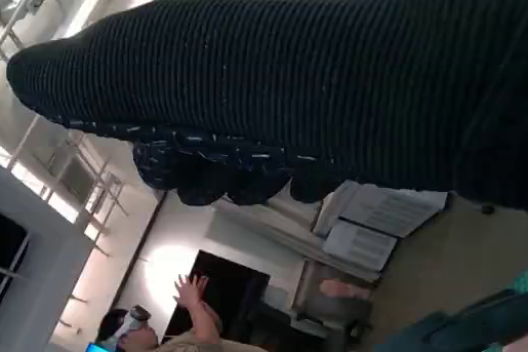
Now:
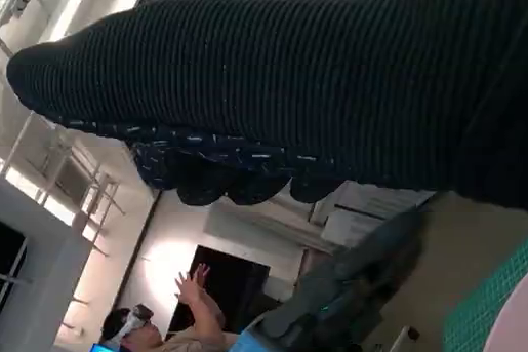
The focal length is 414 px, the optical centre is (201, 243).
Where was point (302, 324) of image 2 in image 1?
moved
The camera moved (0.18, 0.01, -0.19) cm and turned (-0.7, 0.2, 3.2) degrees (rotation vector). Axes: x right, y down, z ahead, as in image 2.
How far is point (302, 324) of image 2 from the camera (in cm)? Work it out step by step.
In image 1: it moved, so can't triangulate
Depth by eye ≈ 19.3 cm
